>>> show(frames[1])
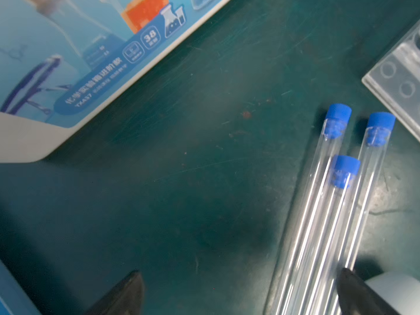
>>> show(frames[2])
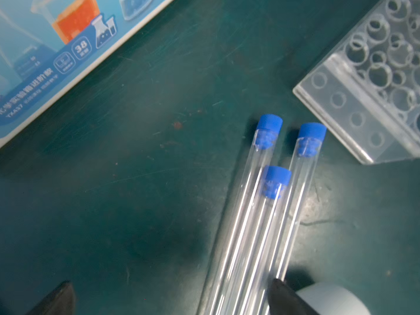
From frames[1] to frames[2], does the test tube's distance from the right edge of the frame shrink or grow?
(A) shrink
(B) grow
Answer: B
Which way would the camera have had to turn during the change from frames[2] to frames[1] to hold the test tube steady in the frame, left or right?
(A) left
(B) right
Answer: B
